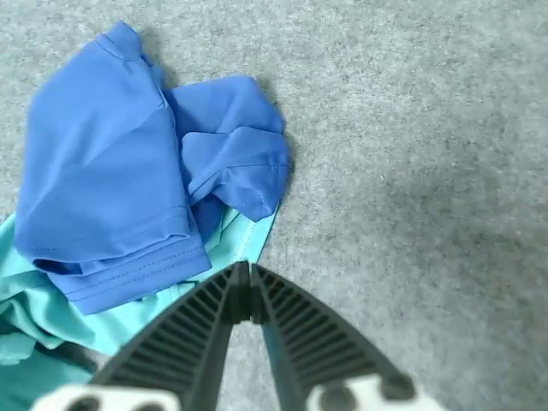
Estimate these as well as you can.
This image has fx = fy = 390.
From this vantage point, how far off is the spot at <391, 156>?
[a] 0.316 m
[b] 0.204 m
b
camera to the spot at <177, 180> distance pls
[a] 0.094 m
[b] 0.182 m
b
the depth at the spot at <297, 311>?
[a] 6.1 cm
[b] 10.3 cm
b
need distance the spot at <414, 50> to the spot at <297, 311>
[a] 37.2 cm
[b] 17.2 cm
b
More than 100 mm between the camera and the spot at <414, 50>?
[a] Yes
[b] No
a
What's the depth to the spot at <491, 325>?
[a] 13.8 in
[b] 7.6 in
b
